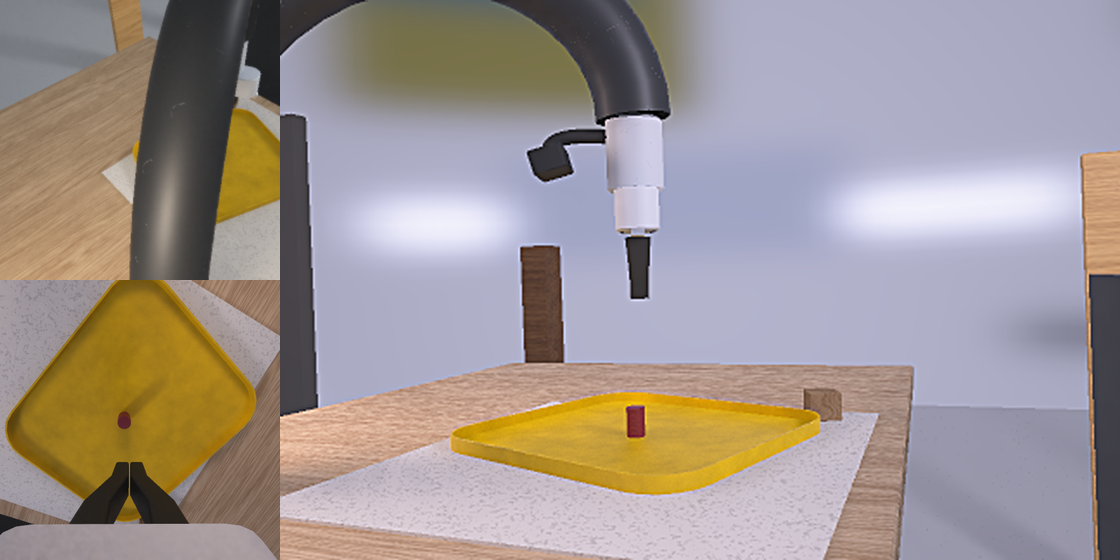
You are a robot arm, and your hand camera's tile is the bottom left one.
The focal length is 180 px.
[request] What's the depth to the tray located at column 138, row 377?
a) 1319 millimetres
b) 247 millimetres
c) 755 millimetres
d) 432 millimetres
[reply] b
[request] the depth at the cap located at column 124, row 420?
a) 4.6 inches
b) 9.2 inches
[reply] b
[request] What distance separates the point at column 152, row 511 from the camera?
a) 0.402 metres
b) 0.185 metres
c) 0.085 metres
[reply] c
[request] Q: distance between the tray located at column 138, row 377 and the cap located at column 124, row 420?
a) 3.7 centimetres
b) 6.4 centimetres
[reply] b
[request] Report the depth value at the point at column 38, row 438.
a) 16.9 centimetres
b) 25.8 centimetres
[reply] b
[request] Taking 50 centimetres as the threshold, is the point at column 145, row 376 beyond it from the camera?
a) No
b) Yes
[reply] a
